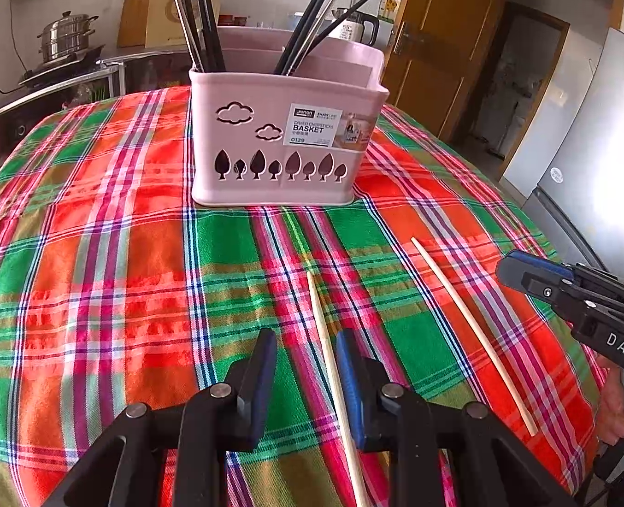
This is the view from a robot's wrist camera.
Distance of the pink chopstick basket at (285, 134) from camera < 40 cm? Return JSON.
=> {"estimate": true}
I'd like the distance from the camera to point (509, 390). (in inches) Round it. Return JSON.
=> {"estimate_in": 6}
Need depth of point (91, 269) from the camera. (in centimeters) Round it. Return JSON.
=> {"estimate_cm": 15}
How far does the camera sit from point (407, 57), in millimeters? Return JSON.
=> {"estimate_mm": 1086}
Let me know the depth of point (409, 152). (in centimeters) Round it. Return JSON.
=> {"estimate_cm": 38}
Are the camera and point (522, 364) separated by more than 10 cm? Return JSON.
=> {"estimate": true}
